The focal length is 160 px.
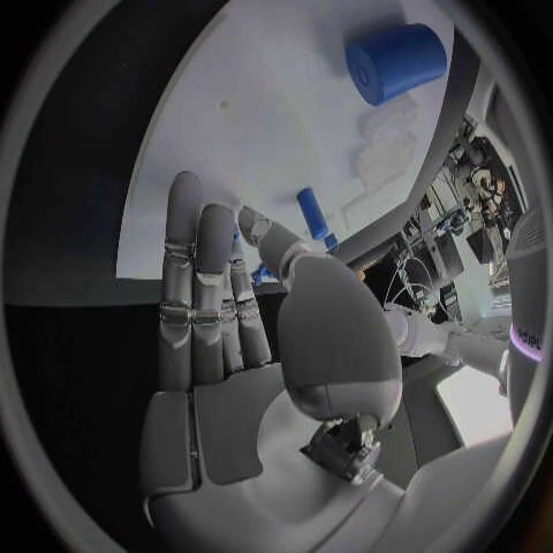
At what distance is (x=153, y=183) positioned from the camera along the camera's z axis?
0.267 ft

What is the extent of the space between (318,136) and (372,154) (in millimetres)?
80

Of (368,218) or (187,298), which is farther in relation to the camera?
(368,218)

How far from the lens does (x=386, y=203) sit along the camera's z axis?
0.247 metres

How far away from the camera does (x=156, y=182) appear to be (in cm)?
8.2

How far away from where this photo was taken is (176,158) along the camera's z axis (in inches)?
3.04

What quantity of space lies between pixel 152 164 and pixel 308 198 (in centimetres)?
12.5

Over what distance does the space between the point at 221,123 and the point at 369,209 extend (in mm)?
270

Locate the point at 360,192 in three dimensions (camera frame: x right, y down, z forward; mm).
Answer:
(126, -95, 189)

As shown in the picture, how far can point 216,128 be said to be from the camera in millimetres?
74

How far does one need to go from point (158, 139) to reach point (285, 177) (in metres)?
0.105

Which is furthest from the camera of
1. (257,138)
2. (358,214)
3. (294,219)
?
(358,214)

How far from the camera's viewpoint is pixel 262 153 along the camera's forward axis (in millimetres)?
102

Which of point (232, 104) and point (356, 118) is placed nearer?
point (232, 104)

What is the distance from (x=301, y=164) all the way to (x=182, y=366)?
15.1 centimetres

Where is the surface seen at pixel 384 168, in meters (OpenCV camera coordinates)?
(0.147, -0.113, 0.154)

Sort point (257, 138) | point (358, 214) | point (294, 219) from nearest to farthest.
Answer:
1. point (257, 138)
2. point (294, 219)
3. point (358, 214)

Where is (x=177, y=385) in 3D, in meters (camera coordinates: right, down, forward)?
(-0.051, 0.048, 0.067)

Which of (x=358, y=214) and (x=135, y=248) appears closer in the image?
(x=135, y=248)

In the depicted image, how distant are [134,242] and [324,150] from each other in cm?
18.8

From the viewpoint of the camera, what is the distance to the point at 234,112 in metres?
0.070

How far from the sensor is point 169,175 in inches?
3.31

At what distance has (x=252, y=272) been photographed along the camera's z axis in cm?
29.9
